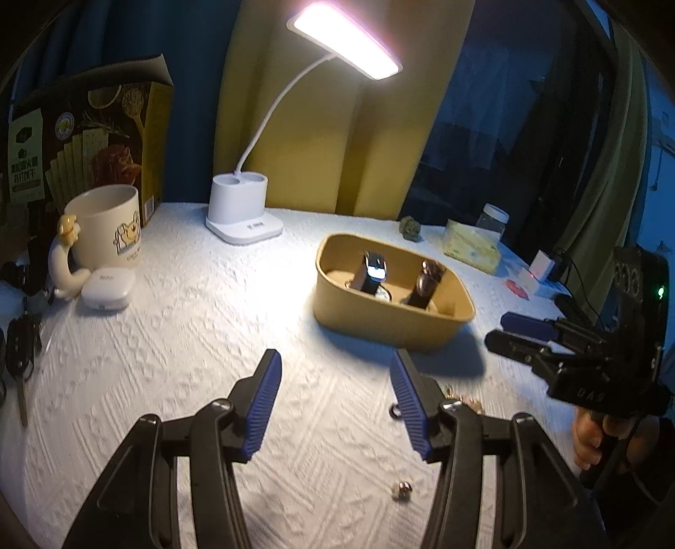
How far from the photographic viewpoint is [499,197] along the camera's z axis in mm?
1111

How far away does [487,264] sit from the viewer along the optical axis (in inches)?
17.65

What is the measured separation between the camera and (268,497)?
0.115 metres

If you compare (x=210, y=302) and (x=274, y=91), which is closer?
(x=210, y=302)

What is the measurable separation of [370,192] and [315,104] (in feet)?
0.696

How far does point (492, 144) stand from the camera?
1.012 meters

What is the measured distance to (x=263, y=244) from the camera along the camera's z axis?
34.2 centimetres

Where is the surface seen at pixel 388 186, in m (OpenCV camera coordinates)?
(0.109, -0.205, 0.488)

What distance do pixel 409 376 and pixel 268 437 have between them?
0.364 feet

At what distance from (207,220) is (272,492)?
1.138 ft

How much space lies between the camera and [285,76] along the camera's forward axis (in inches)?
11.70

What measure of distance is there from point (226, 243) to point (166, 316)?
150mm

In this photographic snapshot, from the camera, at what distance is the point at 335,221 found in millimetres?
476

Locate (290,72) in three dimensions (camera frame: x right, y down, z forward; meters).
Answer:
(-0.067, -0.332, 0.294)

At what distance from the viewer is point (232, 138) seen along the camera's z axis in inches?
14.83

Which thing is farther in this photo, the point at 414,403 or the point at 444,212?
the point at 444,212

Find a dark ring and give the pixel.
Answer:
(395, 412)

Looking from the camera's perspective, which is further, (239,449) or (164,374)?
(164,374)
